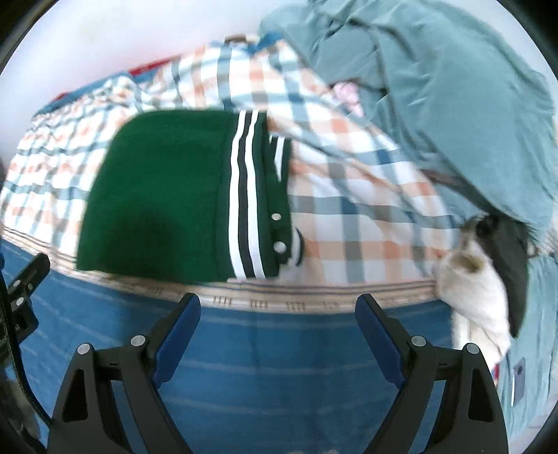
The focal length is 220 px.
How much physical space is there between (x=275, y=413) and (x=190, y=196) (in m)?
0.289

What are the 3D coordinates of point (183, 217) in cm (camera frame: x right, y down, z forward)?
(-11.6, -2.2, 23.8)

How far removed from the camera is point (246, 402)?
199 millimetres

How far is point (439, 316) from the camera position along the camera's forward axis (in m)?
0.258

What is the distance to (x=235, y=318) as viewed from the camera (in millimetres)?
236

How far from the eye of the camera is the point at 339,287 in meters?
0.259

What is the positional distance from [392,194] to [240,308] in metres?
0.258

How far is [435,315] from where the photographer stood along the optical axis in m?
0.258

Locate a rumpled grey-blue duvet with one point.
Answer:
(436,87)

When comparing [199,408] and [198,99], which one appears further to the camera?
[198,99]

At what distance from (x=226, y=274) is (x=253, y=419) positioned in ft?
0.621

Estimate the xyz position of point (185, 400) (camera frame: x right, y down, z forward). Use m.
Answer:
(-0.118, 0.203, 0.188)

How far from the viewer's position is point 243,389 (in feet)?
0.675

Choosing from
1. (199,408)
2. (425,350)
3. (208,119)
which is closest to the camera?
(425,350)

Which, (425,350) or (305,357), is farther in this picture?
(305,357)

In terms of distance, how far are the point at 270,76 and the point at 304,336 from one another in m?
0.414

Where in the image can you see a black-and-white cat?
(488, 265)

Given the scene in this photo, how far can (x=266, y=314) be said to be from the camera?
242mm

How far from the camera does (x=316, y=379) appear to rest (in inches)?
8.60
